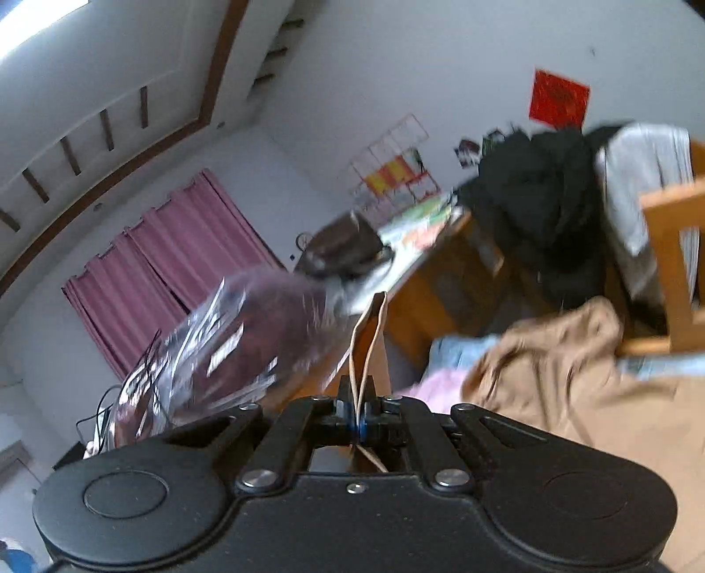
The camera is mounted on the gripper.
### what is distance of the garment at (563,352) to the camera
42.2 centimeters

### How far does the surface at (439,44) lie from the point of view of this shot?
156.4 centimeters

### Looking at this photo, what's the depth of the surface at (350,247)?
69.4 centimeters

